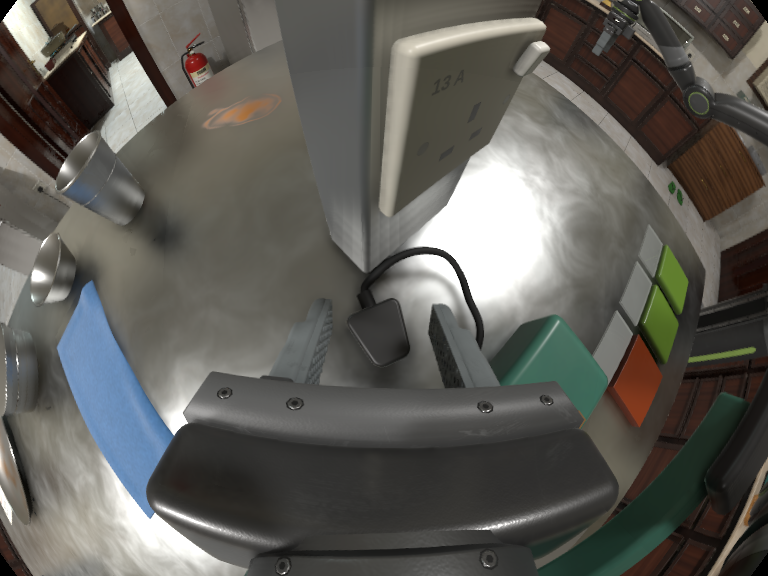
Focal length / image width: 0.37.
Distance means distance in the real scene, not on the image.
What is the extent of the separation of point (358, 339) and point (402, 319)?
3.3 cm

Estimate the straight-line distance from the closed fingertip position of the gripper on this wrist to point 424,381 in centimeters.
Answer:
7.4

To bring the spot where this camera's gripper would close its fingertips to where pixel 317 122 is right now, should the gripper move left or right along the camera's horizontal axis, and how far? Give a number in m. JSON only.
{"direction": "left", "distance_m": 0.024}

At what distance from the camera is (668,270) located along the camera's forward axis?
9.16 inches

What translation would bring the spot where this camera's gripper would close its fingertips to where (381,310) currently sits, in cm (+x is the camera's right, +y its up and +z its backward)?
(0.0, 0.1, -2.7)

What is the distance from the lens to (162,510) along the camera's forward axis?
0.031m

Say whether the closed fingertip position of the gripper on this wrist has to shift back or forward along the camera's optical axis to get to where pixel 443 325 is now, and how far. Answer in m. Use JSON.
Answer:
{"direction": "back", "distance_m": 0.026}

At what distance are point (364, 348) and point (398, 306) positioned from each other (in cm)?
3.7

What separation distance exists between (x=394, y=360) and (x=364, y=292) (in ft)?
0.169

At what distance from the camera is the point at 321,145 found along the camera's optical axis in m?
0.105

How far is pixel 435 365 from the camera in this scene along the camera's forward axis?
205mm

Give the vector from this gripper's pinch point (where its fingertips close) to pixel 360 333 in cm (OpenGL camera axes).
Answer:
(-1.4, -1.4, -2.2)

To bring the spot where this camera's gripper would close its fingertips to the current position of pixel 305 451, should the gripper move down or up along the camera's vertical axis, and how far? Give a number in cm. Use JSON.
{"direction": "down", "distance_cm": 1.9}

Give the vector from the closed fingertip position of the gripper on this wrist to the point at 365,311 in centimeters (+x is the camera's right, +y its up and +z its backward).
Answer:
(-1.1, 0.1, -2.6)

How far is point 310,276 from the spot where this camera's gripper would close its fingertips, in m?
0.083

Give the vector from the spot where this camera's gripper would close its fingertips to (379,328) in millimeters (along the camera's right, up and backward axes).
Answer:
(-2, -10, -24)

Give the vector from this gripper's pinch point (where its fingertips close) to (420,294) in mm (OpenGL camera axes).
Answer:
(30, 11, -56)

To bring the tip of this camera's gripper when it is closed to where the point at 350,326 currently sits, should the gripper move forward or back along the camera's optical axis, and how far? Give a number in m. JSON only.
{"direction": "forward", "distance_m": 0.023}

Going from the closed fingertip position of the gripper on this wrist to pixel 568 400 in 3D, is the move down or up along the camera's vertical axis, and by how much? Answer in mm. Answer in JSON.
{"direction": "down", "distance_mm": 18}

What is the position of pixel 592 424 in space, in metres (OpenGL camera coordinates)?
(0.200, -0.131, -0.195)
